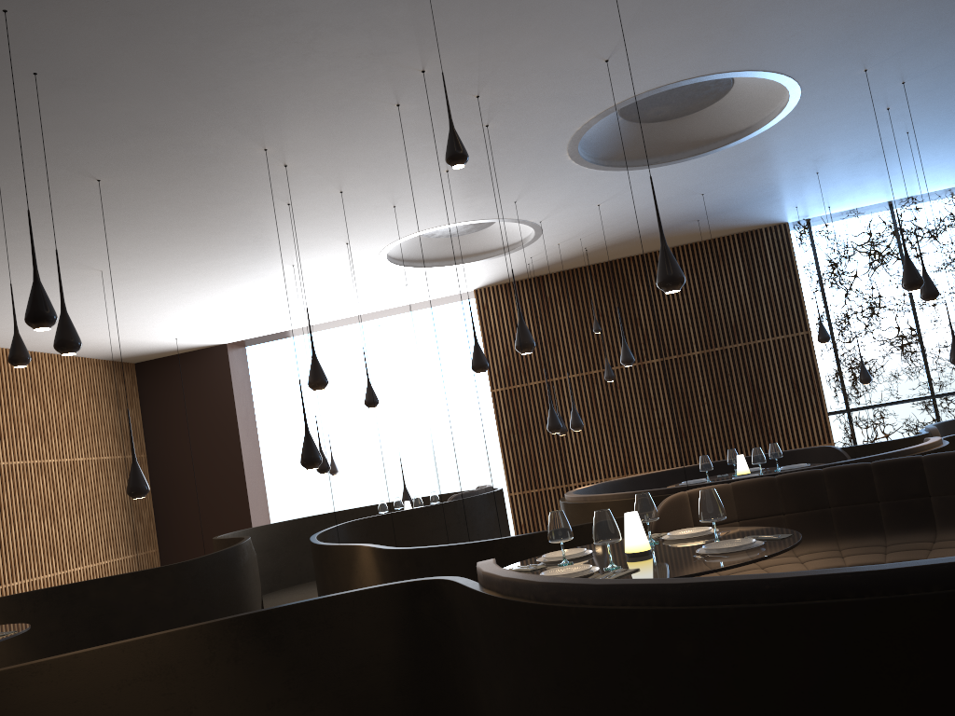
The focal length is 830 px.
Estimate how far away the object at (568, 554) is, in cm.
483.2
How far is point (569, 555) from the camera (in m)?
4.824
